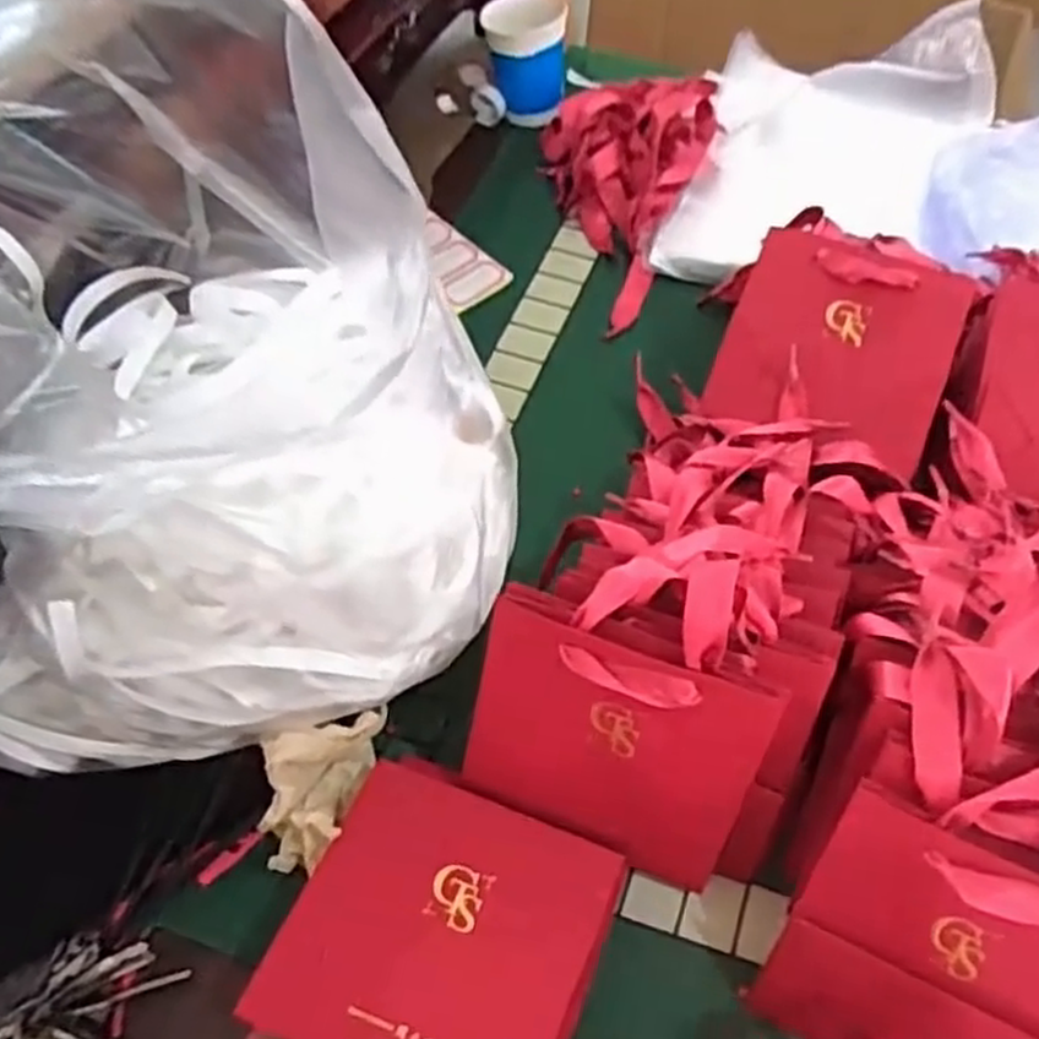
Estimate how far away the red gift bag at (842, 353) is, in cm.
61.4
